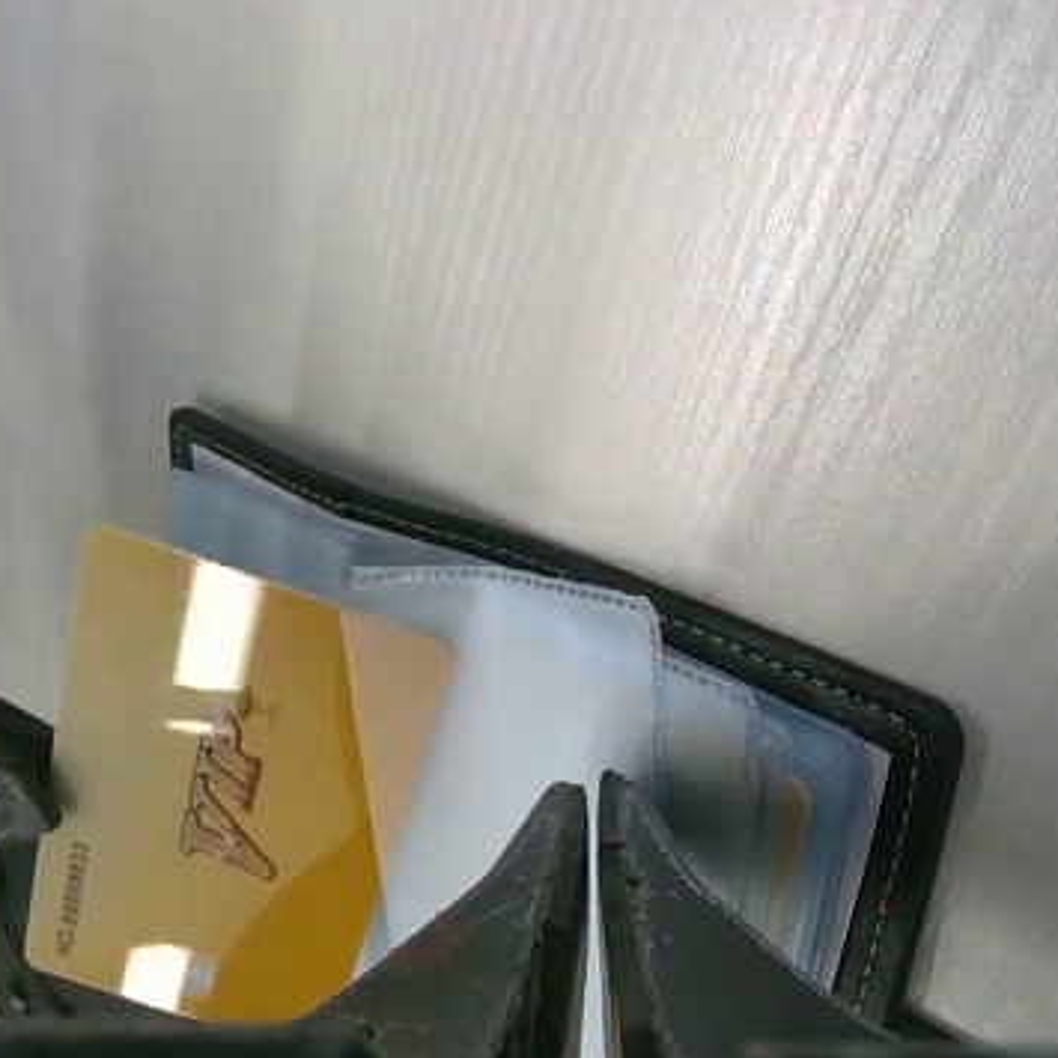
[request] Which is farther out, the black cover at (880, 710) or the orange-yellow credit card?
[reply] The orange-yellow credit card.
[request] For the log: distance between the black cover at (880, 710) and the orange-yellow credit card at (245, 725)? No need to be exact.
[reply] 93 millimetres.
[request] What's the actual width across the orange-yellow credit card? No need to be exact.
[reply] 54 millimetres.
